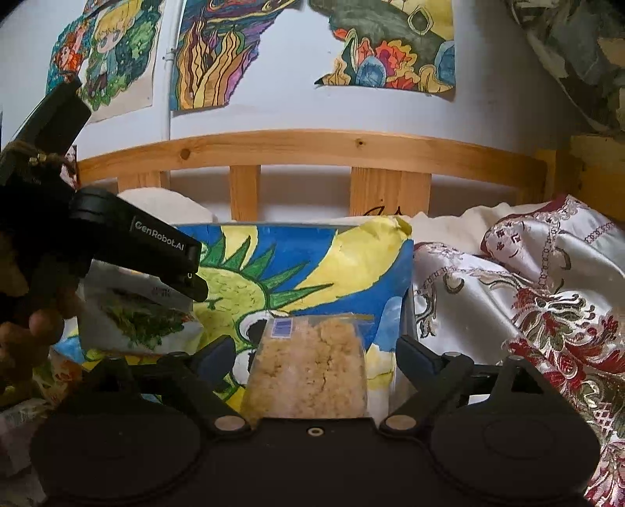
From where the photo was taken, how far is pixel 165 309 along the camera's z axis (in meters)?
0.202

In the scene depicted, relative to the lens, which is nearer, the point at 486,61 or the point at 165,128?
the point at 486,61

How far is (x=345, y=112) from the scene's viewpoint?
0.432 m

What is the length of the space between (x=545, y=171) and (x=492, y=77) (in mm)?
189

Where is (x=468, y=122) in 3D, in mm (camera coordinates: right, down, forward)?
(259, -249, 400)

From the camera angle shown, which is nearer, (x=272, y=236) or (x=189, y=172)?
(x=272, y=236)

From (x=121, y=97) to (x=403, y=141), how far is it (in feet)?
1.967

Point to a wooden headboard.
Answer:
(313, 148)

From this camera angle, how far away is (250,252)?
347 millimetres

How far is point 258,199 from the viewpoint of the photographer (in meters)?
0.446

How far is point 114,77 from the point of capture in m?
0.439

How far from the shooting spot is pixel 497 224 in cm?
25.0

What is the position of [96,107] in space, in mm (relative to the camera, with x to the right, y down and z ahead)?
(-528, -391, 472)

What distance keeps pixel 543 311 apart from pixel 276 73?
0.509 metres

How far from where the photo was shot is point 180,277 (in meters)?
0.180

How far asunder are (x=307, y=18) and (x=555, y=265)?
0.525m

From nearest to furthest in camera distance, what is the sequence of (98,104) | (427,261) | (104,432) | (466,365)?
(104,432), (466,365), (427,261), (98,104)

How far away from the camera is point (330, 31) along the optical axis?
37.9 cm

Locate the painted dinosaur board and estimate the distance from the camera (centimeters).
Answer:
[313,257], 32.9 centimeters
